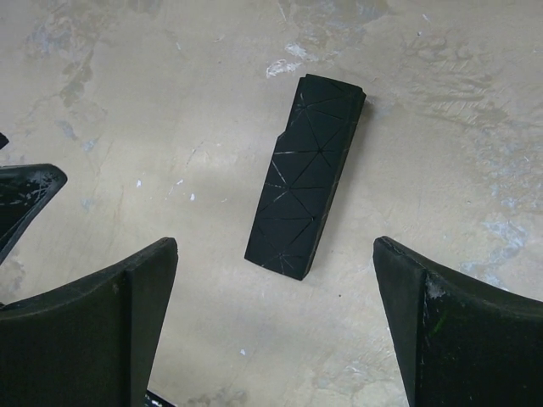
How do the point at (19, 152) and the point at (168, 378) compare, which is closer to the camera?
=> the point at (168, 378)
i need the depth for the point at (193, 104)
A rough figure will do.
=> 34 centimetres
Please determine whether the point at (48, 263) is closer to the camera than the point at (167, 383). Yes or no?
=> no
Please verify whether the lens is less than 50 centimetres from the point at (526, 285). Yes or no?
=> yes
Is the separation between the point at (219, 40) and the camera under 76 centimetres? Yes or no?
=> yes
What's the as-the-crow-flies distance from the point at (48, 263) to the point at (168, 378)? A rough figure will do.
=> 22 centimetres
